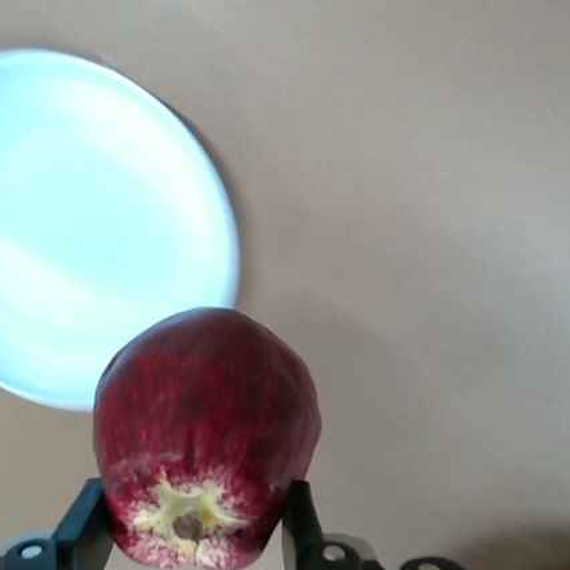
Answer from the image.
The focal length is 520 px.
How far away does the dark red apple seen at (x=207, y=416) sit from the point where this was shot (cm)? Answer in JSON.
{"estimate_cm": 12.7}

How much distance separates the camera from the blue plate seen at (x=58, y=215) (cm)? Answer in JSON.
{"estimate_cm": 30.0}

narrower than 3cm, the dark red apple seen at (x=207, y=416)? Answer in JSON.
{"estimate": false}

